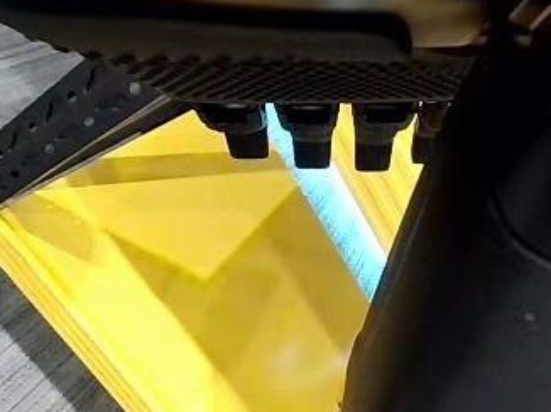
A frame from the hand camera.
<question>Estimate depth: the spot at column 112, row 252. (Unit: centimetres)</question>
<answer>58.3</answer>
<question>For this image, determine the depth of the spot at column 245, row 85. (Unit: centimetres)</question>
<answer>7.7</answer>
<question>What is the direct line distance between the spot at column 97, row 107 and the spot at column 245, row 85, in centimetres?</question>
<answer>34.5</answer>
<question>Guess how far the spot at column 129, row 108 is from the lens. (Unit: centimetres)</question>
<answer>38.2</answer>
